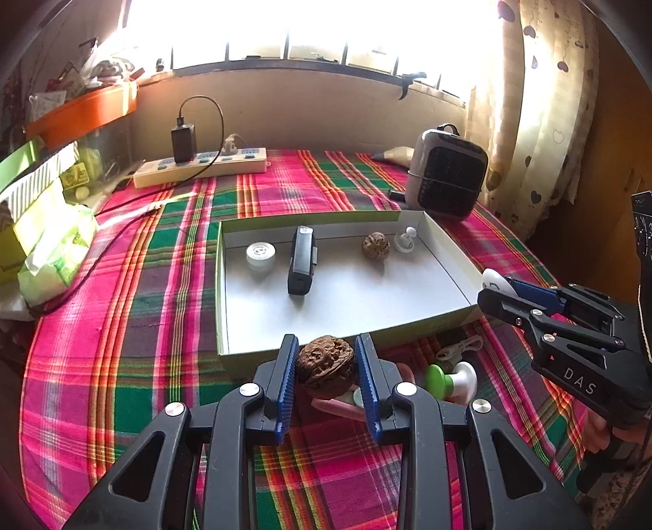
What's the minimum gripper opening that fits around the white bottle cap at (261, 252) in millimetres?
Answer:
25 millimetres
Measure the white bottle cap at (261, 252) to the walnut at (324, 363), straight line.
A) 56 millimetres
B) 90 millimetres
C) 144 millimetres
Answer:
C)
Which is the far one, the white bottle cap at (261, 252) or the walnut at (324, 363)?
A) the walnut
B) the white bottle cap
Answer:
B)
